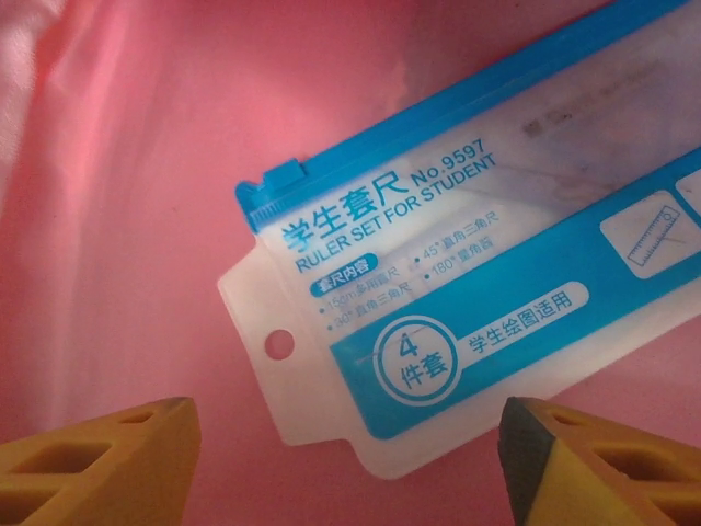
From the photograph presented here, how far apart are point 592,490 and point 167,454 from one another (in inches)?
2.79

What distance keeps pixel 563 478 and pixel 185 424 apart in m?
0.070

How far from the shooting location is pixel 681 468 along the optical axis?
0.063 meters

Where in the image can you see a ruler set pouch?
[471, 285]

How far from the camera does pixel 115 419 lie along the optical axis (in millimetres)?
79

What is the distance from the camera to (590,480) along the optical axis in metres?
0.061

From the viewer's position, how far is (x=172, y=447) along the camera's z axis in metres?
0.081

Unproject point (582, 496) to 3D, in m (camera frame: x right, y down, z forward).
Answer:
(0.034, 0.035, 0.063)

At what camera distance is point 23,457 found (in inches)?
2.58

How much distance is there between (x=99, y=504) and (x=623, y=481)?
0.073m

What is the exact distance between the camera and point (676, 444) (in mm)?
70

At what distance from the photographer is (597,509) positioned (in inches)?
2.34

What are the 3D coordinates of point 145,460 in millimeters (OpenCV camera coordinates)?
(-34, 33, 71)

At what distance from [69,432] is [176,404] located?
0.018 meters

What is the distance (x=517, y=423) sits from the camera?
3.34 inches
